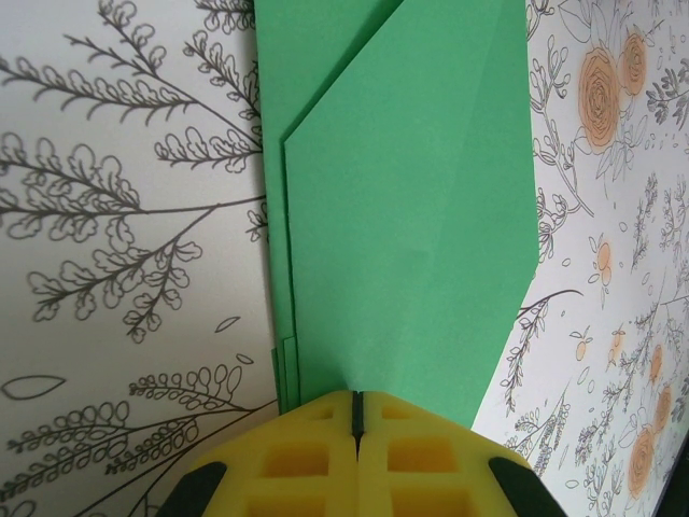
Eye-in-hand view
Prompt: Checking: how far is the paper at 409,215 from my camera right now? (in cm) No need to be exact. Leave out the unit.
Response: 10

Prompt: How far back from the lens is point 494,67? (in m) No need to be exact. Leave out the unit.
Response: 0.12

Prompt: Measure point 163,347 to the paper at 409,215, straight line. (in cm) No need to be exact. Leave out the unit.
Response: 6

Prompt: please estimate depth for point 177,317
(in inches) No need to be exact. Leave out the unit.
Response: 3

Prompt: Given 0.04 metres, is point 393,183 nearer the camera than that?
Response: Nope

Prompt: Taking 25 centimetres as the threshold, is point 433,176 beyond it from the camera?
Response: Nope

